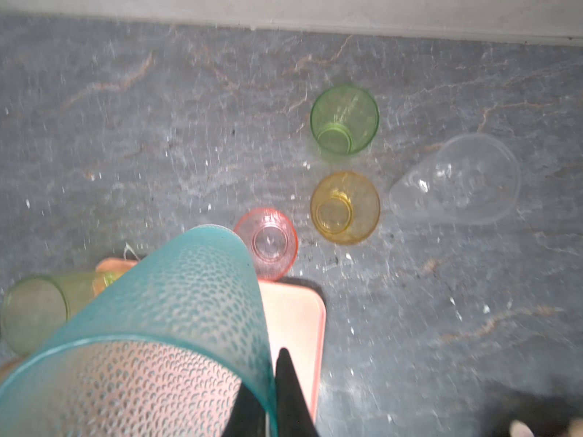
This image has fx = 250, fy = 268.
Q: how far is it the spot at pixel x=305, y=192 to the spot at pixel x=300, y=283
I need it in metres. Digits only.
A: 0.134
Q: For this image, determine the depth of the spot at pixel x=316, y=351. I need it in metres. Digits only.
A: 0.376
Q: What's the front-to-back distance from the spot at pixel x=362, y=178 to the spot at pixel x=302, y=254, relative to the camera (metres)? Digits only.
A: 0.082
